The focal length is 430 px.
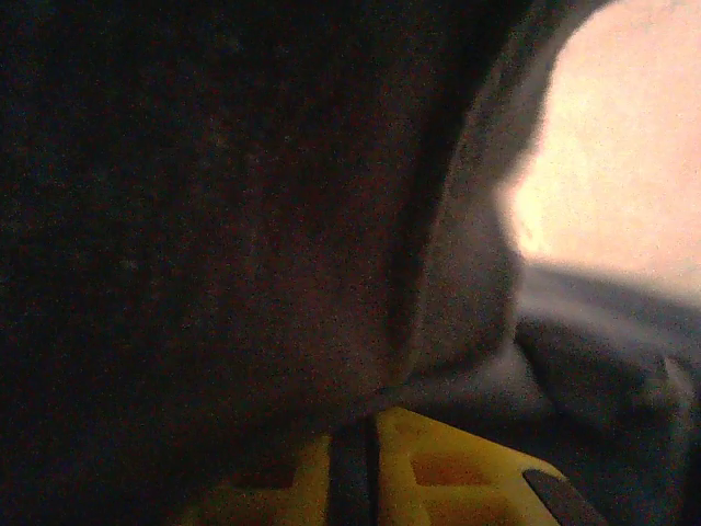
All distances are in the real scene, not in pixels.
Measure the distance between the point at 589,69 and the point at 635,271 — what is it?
0.11m

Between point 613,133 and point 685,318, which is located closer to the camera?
point 685,318

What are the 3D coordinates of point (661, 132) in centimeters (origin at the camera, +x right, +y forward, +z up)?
(14.7, 19.9, 6.2)

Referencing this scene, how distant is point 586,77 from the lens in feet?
0.73

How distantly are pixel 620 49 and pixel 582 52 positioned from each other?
1.7 centimetres

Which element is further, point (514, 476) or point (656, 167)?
point (656, 167)

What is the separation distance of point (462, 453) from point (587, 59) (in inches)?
9.17

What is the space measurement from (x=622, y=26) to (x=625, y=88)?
0.04 m

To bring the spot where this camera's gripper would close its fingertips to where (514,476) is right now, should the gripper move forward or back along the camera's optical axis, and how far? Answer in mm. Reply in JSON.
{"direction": "back", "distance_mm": 31}

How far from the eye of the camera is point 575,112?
22.0cm

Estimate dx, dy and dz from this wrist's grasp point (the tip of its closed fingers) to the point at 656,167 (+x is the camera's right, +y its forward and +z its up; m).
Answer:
(0.142, 0.103, 0.080)

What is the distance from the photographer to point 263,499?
0.192ft

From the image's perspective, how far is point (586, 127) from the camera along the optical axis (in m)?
0.22

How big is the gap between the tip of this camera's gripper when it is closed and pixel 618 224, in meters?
0.17

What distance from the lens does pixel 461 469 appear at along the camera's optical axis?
69 mm

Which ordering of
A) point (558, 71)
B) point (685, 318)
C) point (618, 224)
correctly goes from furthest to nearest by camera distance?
point (558, 71)
point (618, 224)
point (685, 318)

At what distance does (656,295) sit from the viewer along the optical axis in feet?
0.60

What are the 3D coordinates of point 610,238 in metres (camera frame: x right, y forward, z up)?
(0.123, 0.198, 0.012)

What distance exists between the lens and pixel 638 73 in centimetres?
21.0

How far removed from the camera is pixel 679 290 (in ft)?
0.59

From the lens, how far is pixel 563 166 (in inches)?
8.53

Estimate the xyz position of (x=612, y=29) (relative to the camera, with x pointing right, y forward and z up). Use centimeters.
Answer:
(13.9, 22.1, 12.2)

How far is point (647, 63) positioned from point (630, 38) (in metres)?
0.02

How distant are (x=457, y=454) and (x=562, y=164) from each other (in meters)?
0.19

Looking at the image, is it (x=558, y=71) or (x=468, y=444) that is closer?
(x=468, y=444)

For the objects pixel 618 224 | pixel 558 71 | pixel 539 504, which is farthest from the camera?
pixel 558 71
